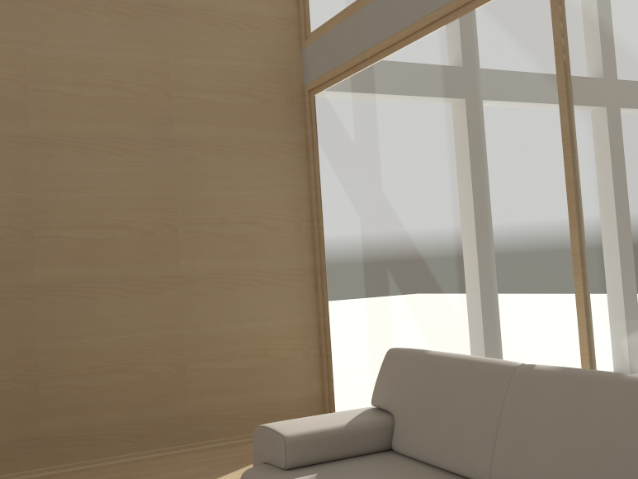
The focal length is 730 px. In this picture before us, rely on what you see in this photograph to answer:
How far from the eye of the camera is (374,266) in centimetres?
506

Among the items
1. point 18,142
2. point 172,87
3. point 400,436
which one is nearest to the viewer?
point 400,436

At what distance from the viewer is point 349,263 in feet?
17.6

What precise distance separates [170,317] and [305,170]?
157 cm

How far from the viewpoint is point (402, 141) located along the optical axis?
4701 mm

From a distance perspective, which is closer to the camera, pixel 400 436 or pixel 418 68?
pixel 400 436

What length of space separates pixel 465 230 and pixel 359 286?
127 centimetres

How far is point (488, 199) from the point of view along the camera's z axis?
4.00 m

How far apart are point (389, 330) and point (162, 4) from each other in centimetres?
289

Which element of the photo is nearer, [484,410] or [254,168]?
[484,410]

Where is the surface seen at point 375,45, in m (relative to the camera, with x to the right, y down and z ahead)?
(0.38, -1.29, 4.88)

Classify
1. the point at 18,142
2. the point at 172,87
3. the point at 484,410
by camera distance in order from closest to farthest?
the point at 484,410, the point at 18,142, the point at 172,87

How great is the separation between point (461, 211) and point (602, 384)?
198 centimetres

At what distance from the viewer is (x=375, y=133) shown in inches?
196

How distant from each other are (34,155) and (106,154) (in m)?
0.48

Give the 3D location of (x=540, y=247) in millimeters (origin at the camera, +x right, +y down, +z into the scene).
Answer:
(1097, 38, 3671)

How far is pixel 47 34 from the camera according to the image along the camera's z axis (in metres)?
4.95

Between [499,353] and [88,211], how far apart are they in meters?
2.88

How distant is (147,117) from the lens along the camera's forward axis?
5.24 metres

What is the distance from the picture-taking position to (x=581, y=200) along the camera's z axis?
3.40 meters

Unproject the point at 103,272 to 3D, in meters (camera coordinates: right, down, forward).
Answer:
(-1.49, 0.23, 5.03)

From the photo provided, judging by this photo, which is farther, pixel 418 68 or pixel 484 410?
pixel 418 68

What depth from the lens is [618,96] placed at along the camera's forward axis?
3.19 metres
